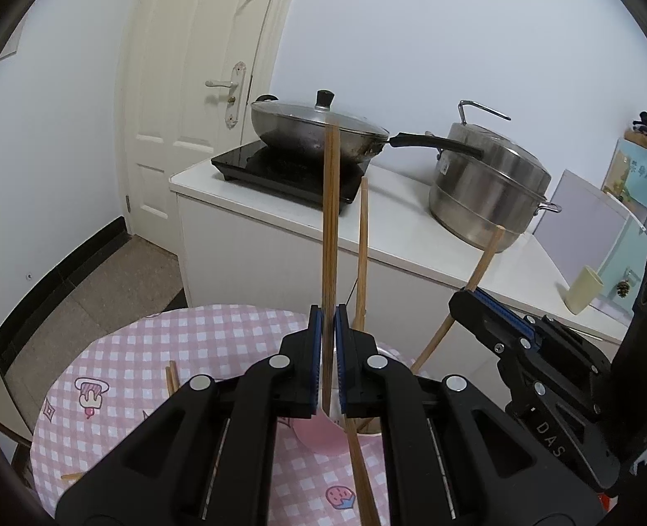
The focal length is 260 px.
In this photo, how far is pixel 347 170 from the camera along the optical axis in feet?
1.74

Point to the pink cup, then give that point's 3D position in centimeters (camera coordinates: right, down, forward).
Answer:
(322, 438), at (-0.1, 13.8, 16.7)

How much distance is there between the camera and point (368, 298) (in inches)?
17.53

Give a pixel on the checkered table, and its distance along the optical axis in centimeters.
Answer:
(193, 344), 26.5 centimeters

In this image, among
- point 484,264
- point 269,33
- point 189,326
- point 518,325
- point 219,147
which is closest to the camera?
point 518,325

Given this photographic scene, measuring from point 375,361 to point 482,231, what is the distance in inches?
19.93

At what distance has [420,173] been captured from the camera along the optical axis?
75.7 cm

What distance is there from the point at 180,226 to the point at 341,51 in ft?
2.22

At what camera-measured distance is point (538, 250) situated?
0.63 metres

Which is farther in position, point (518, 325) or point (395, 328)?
point (395, 328)

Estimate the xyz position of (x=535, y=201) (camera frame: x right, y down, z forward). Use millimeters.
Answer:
(451, -124, 395)

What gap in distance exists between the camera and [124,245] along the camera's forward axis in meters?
1.24

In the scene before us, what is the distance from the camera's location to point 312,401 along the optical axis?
0.07 metres

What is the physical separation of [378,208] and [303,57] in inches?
22.61

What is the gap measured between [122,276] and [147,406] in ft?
4.17

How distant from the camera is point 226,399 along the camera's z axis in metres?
0.07

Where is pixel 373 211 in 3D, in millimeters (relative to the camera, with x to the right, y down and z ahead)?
(98, -101, 493)

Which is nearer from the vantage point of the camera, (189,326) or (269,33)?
(189,326)

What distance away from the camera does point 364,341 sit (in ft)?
0.31
